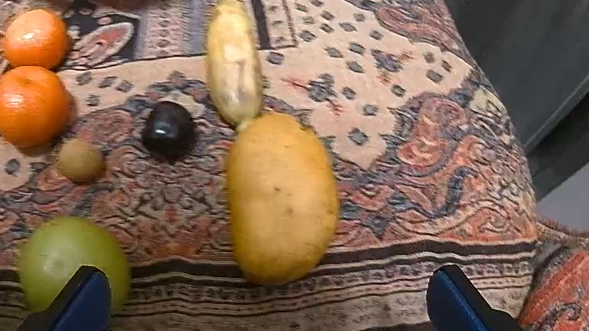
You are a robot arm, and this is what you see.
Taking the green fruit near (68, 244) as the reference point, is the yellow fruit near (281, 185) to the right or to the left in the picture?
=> right
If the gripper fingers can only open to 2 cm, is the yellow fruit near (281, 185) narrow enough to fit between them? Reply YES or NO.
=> NO.
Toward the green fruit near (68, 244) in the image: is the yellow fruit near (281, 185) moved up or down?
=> down
